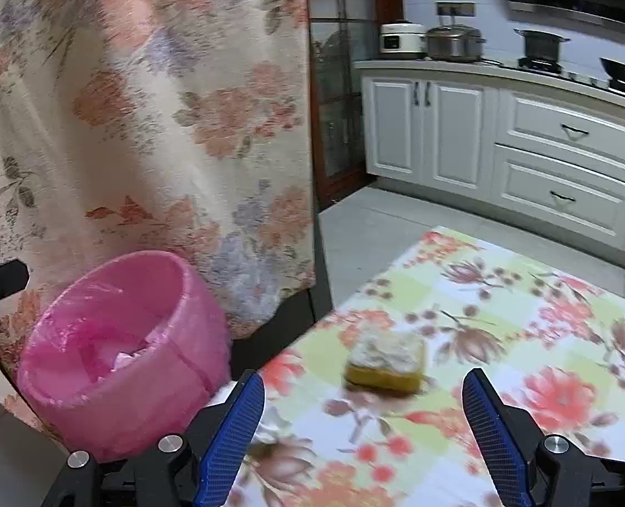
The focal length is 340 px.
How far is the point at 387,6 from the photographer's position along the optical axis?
1.75 meters

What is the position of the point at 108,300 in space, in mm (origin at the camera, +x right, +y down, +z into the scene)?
(-291, 57, 420)

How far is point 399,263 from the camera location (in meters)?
0.42

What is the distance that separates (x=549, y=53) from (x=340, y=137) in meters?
1.34

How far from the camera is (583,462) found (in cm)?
4.8

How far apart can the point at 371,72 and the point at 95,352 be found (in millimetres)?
1789

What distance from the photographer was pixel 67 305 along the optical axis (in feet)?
1.22

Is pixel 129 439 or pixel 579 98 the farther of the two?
pixel 579 98

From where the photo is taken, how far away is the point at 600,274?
114.6 cm

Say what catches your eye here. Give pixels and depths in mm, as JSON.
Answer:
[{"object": "table", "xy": [611, 423], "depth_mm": 184}, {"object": "yellow sponge-like block", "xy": [386, 362], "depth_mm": 269}]

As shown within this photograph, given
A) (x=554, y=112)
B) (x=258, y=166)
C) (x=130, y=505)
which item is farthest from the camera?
(x=554, y=112)

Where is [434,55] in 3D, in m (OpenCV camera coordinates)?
(0.589, -1.059, 1.502)

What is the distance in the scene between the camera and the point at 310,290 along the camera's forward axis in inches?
31.35

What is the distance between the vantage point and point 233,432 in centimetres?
8.4

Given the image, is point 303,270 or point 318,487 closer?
point 318,487

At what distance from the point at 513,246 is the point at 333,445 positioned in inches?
58.61

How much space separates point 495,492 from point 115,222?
1.689ft

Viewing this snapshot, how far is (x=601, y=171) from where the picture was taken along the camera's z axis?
1045 mm
